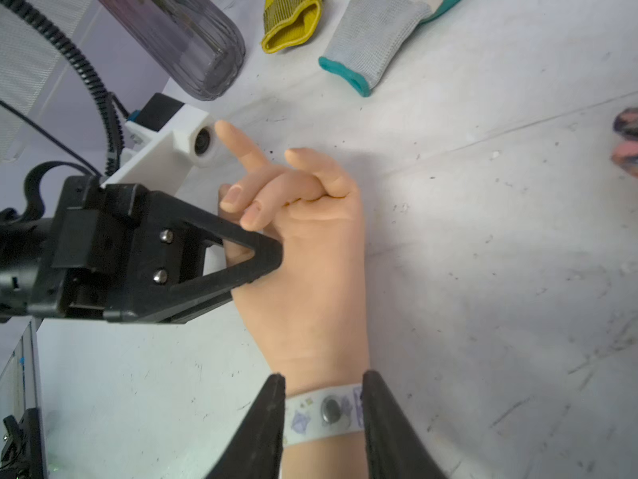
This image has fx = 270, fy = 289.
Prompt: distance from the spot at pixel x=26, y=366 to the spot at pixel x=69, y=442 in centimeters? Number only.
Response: 26.1

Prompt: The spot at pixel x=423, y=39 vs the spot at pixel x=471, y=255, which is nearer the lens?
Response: spot at pixel x=471, y=255

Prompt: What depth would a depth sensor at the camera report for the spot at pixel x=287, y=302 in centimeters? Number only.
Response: 15.1

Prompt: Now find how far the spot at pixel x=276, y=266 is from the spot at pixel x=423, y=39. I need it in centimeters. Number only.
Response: 18.8

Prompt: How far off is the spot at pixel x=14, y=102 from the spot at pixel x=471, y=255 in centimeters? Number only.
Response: 52.8

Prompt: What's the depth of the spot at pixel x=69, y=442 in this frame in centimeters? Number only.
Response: 30.3

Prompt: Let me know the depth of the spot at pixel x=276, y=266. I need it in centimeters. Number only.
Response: 15.6

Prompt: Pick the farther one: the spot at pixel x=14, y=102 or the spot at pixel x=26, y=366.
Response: spot at pixel x=26, y=366

